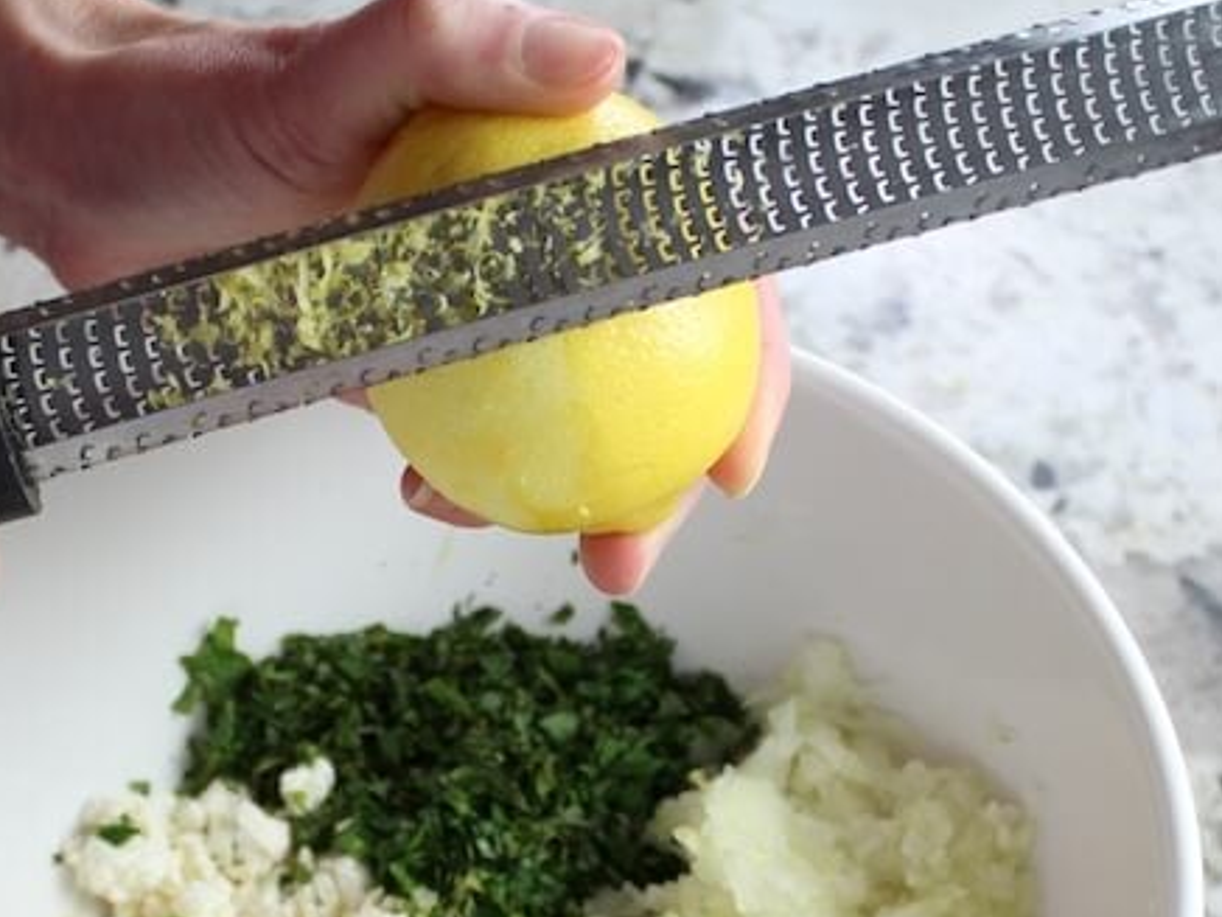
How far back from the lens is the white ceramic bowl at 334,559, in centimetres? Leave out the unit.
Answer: 71.7
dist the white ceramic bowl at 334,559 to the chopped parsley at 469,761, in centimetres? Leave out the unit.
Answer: 5.3
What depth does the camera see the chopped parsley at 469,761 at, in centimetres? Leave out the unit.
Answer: 70.6
